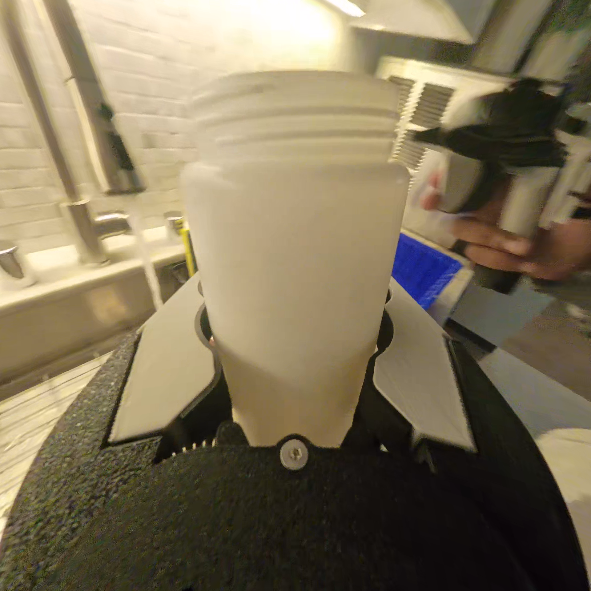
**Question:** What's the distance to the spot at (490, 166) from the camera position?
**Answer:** I'd say 204 mm.

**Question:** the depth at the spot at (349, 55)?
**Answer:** 730 mm, roughly.

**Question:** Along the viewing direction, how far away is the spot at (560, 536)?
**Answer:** About 45 mm from the camera.

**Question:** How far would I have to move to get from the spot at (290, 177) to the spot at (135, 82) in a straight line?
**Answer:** It's about 571 mm.

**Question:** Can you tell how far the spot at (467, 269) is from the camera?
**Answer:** Close to 762 mm.

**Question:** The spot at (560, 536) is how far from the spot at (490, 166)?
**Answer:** Close to 246 mm.

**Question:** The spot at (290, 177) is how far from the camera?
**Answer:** Roughly 52 mm.

